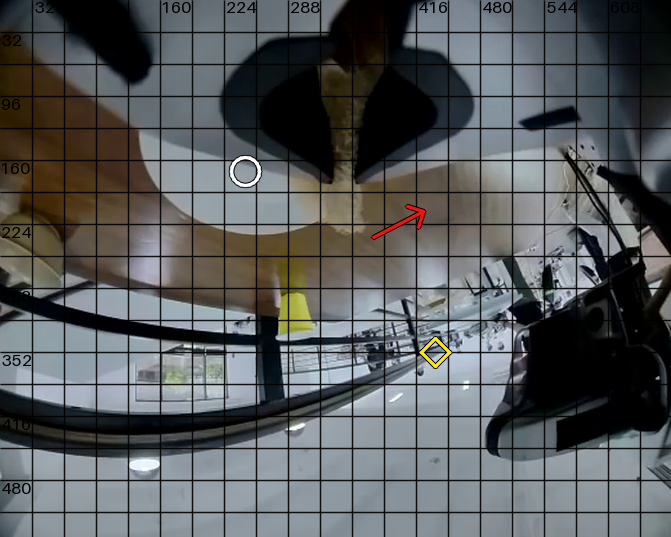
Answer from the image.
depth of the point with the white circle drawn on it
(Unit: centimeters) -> From the look of it, the point with the white circle drawn on it is 13.0 centimetres from the camera.
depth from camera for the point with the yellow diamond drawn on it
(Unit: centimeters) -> Seen from the camera, the point with the yellow diamond drawn on it lies at a depth of 183.3 centimetres.
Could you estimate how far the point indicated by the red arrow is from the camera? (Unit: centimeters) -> The point indicated by the red arrow is at a depth of 20.7 centimetres.
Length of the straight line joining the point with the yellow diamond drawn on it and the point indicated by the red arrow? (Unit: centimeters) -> Going straight from the point with the yellow diamond drawn on it to the point indicated by the red arrow covers 212.2 centimetres.
